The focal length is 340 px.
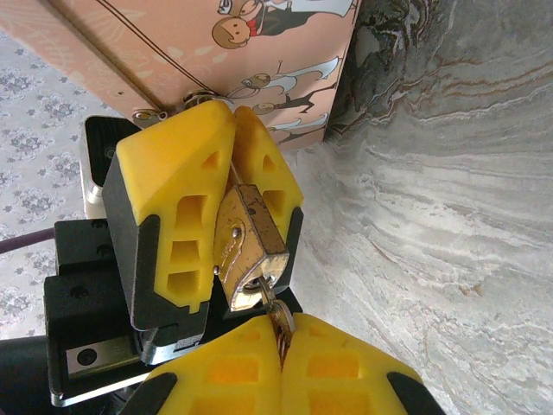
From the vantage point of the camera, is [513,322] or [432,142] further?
[432,142]

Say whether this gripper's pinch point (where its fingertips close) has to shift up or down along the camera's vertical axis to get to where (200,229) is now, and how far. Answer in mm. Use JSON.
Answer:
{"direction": "up", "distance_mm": 29}

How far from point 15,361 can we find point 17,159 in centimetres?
60.9

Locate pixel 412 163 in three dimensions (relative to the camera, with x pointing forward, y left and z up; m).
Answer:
(0.156, -0.062, 0.020)

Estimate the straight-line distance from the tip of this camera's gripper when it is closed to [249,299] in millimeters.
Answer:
14

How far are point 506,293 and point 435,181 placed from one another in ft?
0.167

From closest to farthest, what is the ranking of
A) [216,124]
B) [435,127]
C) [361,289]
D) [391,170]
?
[216,124] → [435,127] → [391,170] → [361,289]

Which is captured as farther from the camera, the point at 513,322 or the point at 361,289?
the point at 361,289

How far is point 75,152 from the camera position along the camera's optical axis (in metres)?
0.649

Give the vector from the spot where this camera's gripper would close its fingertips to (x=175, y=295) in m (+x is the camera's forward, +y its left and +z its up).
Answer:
(0.012, 0.033, 0.008)

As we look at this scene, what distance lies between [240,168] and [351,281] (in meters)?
0.162

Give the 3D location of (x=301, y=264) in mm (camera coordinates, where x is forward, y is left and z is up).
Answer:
(333, -24, -55)

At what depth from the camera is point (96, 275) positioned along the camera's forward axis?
13.2 centimetres

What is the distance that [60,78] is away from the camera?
2.128 ft

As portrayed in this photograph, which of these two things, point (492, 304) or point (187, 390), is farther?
point (492, 304)

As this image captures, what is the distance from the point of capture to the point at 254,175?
4.09 inches

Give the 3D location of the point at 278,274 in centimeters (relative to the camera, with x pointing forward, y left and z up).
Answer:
(9.6, 0.0, -1.9)

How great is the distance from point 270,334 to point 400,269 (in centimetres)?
12.0

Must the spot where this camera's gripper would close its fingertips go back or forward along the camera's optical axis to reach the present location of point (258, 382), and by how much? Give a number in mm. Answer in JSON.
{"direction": "back", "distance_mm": 32}

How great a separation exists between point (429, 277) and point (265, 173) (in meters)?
0.102

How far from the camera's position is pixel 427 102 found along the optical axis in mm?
140

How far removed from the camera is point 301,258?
13.10 inches

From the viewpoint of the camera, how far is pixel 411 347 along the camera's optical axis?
0.183 m

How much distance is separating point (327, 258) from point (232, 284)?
183 mm

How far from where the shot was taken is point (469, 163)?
126mm

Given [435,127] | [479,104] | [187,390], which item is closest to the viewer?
[187,390]

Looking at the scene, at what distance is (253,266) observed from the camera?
90 millimetres
